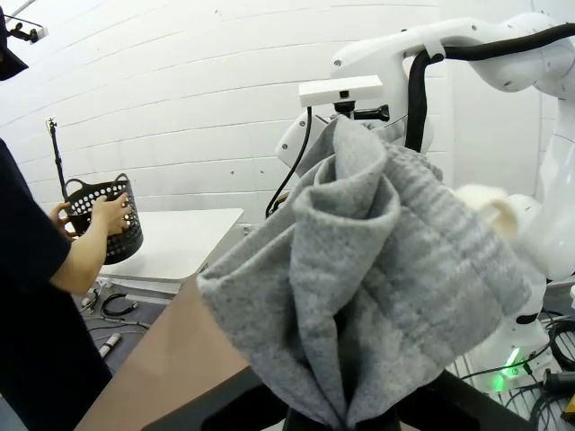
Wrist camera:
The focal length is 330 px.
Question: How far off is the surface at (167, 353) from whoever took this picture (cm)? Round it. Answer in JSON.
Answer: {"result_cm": 60}

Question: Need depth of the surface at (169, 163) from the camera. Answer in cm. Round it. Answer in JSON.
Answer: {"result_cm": 185}

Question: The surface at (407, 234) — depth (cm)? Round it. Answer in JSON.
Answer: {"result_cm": 8}

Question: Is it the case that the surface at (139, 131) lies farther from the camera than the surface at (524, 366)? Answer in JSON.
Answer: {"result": true}

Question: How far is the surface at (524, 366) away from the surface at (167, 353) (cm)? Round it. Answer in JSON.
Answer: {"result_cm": 79}

